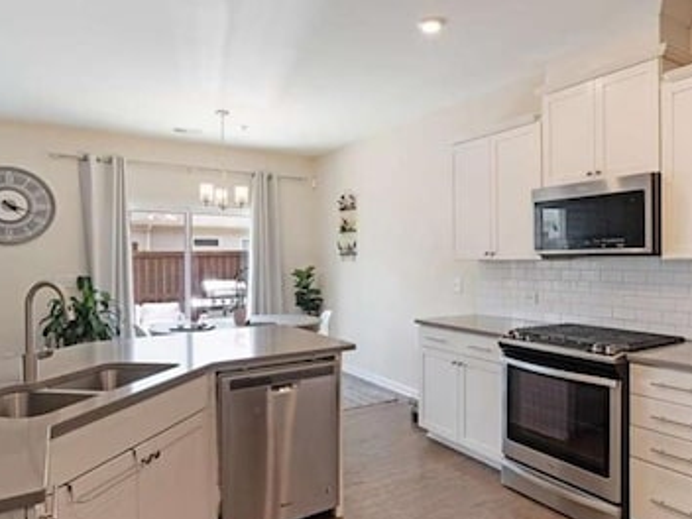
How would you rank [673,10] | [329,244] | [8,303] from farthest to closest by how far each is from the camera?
1. [329,244]
2. [8,303]
3. [673,10]

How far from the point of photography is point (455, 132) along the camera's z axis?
4.79 m

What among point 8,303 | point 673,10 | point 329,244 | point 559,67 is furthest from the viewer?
point 329,244

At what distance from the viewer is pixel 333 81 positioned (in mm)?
4207

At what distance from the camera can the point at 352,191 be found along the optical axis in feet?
21.0

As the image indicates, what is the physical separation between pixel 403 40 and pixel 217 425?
2.54 metres

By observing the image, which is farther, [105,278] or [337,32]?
[105,278]

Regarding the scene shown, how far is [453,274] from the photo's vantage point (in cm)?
480

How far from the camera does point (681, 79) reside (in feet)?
8.61

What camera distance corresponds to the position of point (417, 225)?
5.28 metres

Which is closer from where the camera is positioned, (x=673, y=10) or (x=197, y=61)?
(x=673, y=10)

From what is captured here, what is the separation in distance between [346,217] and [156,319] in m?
2.49

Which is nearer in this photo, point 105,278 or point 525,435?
point 525,435

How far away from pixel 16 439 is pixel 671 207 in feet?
9.73

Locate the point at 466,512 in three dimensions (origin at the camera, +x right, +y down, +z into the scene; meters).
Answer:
(0.69, 1.42, 2.95)

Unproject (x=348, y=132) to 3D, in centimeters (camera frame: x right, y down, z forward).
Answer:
(6, -140, 590)

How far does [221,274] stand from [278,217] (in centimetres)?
100

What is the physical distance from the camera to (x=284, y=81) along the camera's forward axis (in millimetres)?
4198

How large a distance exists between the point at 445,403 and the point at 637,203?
1968mm

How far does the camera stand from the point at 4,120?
18.1 ft

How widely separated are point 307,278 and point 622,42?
15.3 feet

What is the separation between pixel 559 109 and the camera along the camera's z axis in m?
3.29

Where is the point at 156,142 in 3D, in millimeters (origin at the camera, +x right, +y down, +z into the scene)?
(-2111, -1327, 6241)
